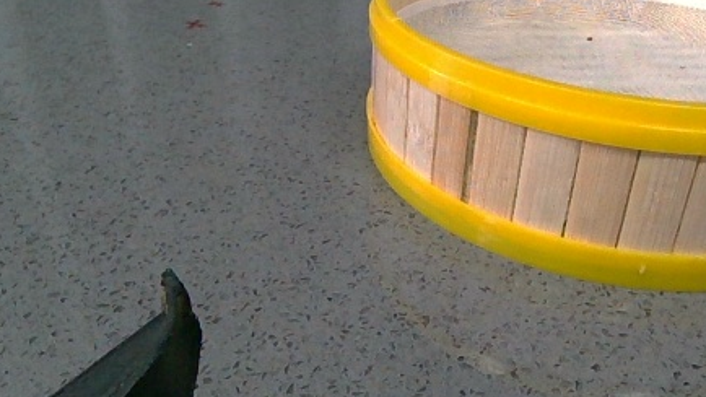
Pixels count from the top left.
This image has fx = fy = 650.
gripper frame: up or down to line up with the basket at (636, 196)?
down
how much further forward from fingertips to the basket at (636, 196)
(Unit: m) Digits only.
0.096
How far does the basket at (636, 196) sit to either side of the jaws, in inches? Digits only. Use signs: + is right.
+2.5
